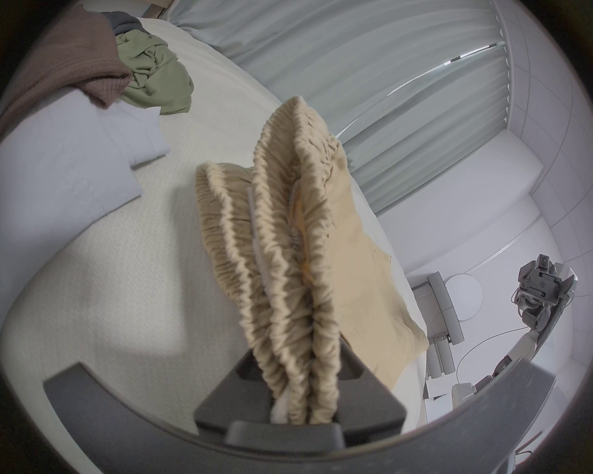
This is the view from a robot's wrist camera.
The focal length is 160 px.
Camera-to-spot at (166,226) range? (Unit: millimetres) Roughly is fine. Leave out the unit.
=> 66
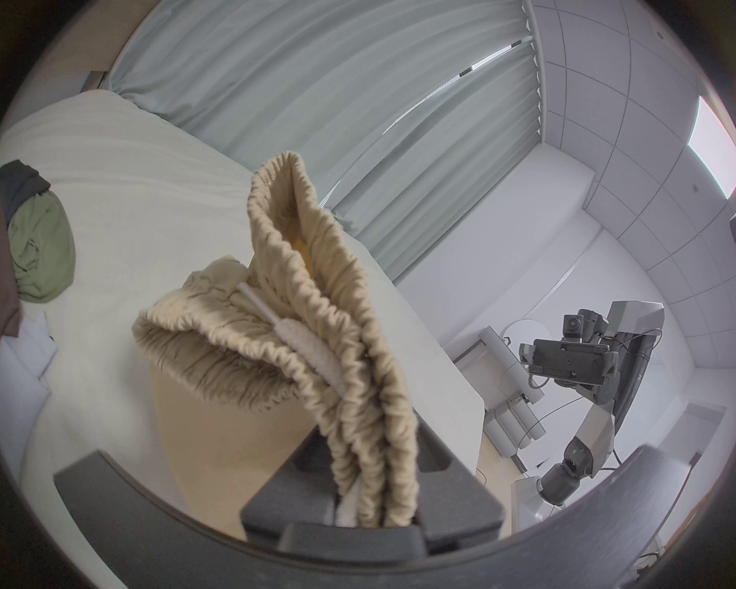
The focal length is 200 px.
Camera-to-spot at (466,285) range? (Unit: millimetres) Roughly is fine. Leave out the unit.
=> 1996
